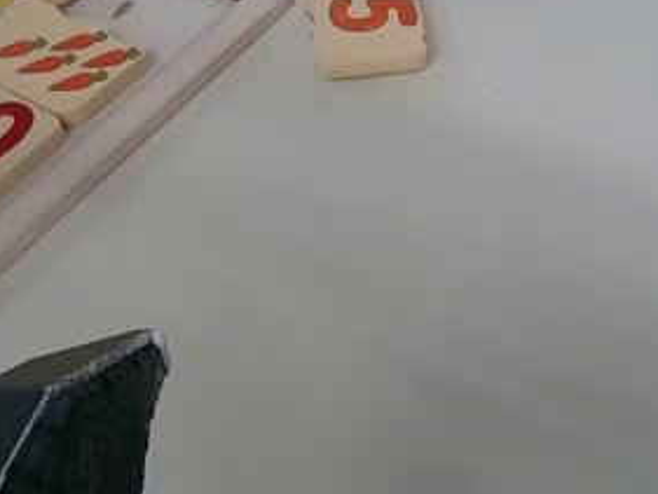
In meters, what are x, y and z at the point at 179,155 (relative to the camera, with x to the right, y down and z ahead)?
(-0.033, -0.020, 0.208)

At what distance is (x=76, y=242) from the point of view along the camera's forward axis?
0.638 ft

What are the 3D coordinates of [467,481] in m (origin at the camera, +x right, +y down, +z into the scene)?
(0.023, 0.040, 0.152)

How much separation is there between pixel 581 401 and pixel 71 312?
9.9 cm

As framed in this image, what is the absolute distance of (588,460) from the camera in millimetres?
151

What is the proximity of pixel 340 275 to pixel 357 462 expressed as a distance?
42 millimetres

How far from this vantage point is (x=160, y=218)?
0.646 ft

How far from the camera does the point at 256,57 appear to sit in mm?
227

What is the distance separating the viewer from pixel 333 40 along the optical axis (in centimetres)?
22.7

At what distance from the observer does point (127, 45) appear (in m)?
0.228

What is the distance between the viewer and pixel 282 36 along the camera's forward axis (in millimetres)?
232

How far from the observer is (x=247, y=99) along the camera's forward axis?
21.8 centimetres

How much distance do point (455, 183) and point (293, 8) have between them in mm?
73

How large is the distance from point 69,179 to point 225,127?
0.036 metres

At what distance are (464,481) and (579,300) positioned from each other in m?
0.044

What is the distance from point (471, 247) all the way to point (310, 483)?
59 mm

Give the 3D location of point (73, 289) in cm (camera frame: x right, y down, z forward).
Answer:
(-5.1, 0.9, 18.7)

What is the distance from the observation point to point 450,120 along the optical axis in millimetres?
208
